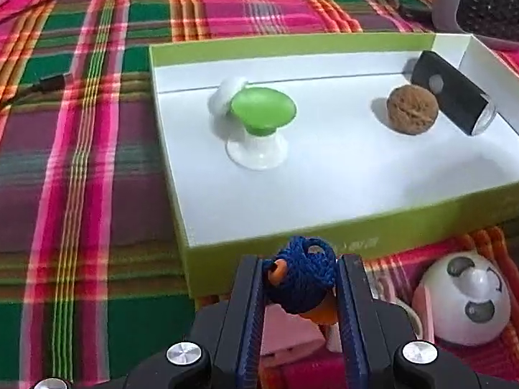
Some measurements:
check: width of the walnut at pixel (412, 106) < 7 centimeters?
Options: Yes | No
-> Yes
